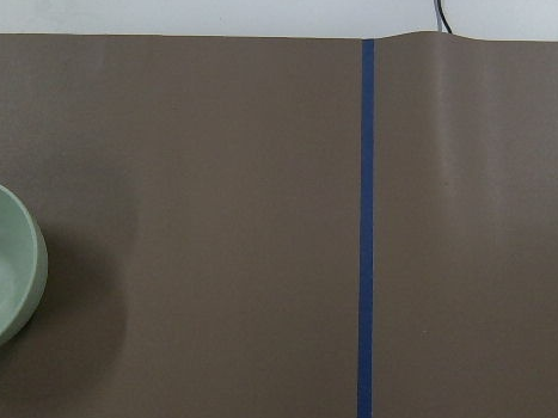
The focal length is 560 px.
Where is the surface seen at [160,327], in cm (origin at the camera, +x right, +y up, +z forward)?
(-8.7, -8.7, 41.4)

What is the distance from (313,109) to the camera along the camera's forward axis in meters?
0.463

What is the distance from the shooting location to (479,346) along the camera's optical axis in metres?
0.386

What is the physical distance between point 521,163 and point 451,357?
0.538 feet

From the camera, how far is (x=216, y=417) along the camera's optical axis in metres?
0.389

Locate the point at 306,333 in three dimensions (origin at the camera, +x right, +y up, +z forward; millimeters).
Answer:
(20, -91, 402)

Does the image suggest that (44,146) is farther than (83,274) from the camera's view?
Yes

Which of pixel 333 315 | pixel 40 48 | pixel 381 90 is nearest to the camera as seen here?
pixel 333 315

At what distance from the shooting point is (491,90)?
17.81 inches

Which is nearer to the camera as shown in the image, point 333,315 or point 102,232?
point 333,315

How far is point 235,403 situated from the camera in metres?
0.391

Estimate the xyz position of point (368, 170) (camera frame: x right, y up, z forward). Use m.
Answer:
(0.071, 0.031, 0.440)

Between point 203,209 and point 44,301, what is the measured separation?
13.6cm

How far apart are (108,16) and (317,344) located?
1.483 ft

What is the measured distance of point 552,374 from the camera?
14.76 inches

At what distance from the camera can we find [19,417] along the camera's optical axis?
0.402m

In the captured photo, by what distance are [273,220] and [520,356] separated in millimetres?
206

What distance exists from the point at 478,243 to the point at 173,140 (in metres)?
0.256

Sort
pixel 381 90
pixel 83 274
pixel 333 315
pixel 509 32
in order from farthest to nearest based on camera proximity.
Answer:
pixel 509 32
pixel 381 90
pixel 83 274
pixel 333 315

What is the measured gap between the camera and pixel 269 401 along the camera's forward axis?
388mm

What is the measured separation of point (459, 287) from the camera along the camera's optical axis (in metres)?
0.402

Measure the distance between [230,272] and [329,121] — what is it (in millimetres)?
148

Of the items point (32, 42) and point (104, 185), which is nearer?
point (104, 185)
